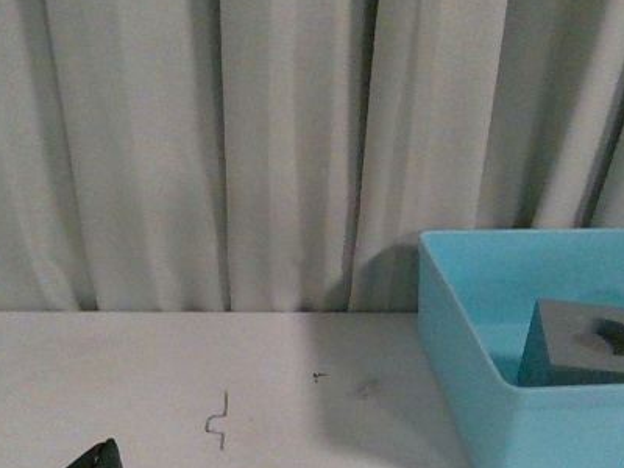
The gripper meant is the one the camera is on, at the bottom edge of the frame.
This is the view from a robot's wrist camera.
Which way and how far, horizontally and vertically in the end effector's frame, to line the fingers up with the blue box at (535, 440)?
Right: 0.139 m, then down: 0.197 m
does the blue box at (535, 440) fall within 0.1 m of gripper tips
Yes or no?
No
